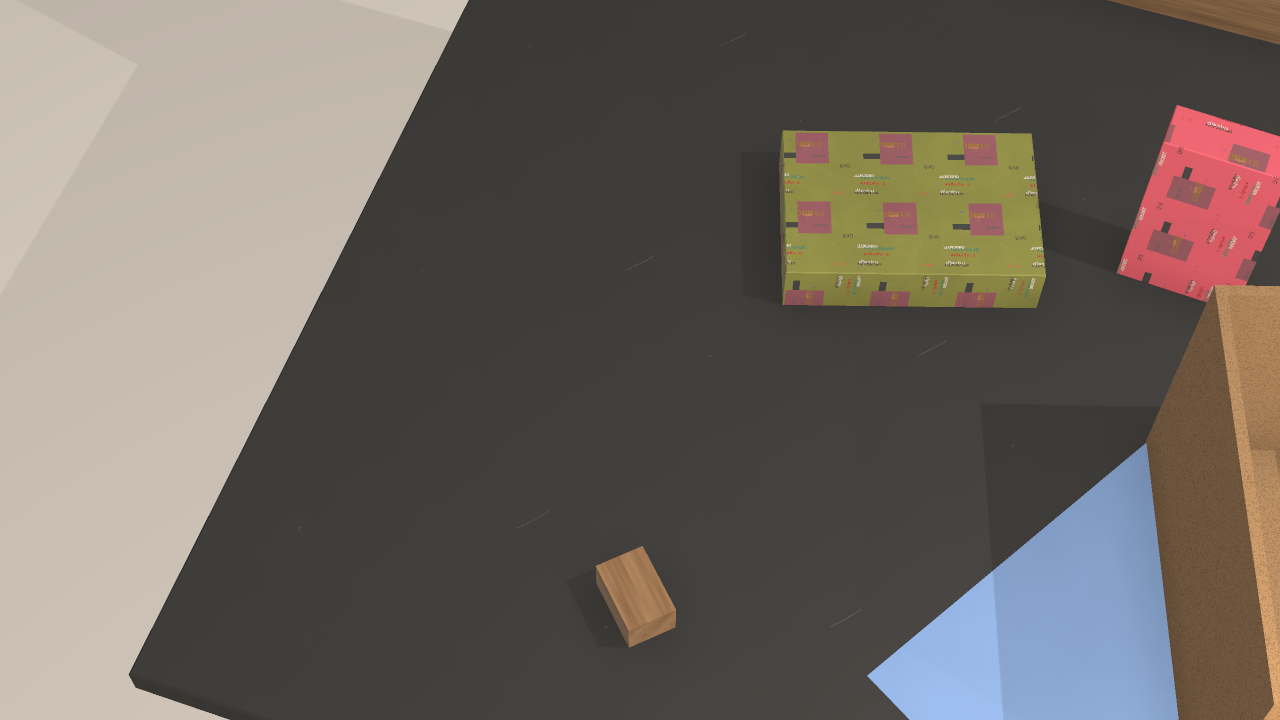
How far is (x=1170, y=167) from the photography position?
1.541 m

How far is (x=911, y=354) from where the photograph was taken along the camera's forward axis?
1633 mm

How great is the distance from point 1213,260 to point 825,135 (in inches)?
12.60

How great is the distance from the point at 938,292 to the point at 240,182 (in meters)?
1.246

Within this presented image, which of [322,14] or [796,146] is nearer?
[796,146]

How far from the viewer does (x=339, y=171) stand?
103.70 inches

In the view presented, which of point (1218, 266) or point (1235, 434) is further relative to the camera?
point (1218, 266)

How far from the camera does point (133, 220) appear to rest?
259.5 cm

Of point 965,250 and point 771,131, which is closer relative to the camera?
point 965,250

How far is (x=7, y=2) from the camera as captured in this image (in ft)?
9.105

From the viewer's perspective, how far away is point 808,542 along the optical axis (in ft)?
5.083

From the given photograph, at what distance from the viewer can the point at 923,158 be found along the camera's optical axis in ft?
5.480

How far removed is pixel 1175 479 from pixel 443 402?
0.552 m

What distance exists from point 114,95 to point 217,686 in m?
1.388

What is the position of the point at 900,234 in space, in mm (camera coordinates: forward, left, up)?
(1633, -204, 98)

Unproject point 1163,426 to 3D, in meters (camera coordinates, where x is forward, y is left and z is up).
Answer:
(1.539, -0.387, -0.049)

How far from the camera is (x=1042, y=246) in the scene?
5.339ft
